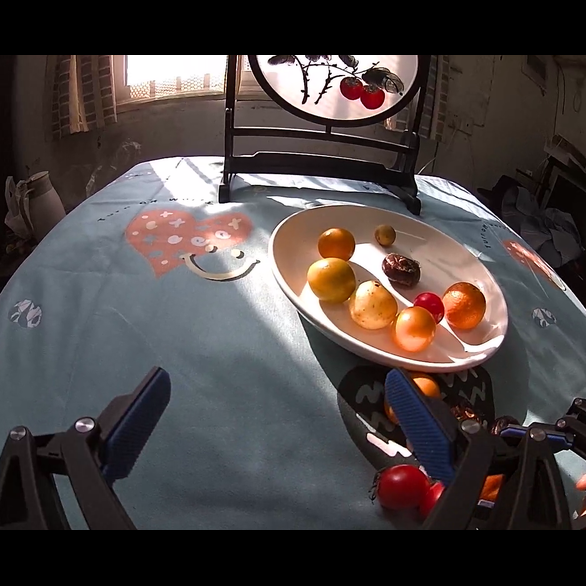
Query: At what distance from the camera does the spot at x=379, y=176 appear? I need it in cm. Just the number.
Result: 47.5
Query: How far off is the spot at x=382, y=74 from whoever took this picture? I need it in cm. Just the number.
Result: 33.4
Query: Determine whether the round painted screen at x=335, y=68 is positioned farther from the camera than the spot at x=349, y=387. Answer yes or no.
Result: yes
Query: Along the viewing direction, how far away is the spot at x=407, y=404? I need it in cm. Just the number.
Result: 9.2
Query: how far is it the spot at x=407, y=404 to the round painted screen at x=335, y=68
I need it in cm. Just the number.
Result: 48.5
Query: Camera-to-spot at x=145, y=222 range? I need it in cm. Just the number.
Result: 29.8
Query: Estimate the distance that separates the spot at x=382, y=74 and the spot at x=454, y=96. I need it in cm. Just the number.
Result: 93.6
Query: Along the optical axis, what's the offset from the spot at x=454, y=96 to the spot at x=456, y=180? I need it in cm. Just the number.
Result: 24.0
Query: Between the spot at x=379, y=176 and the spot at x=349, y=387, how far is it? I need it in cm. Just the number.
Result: 43.1
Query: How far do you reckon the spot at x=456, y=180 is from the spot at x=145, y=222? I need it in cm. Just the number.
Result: 133.6
